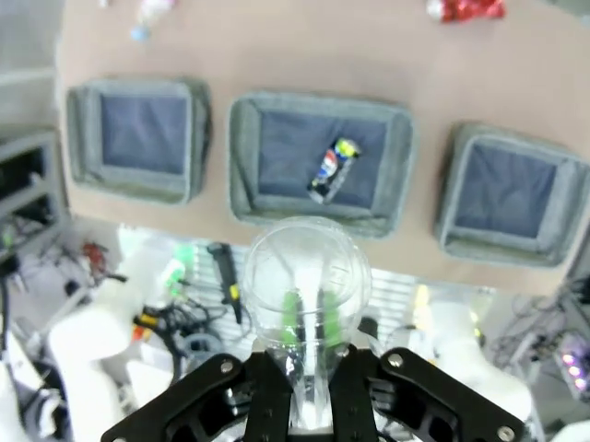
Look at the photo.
spatial distance the surface at [54, 213] to the surface at [367, 40]	195.5 centimeters
range the surface at [465, 65] to the surface at [422, 245]	34.3 centimeters
the surface at [253, 144] distance to camera	57.3 centimeters
